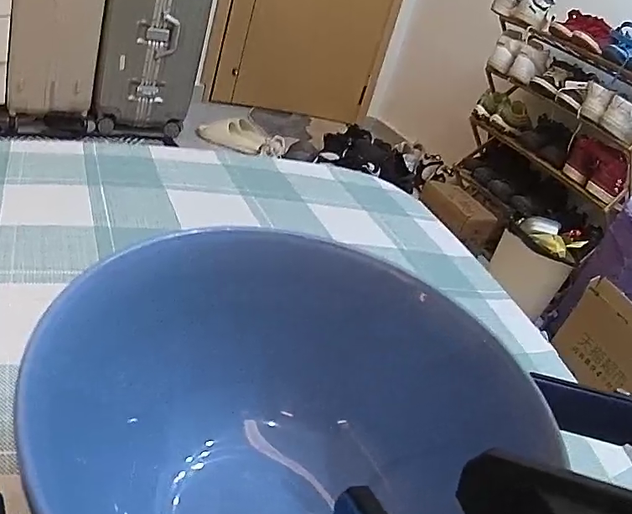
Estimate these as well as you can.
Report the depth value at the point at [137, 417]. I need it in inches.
7.0 in.
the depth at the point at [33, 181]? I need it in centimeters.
49.5 cm.
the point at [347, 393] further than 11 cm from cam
Yep.
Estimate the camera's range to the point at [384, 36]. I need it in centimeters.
321.1 cm.
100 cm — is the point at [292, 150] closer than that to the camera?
Nope.
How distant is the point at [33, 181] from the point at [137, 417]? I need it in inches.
16.5 in.
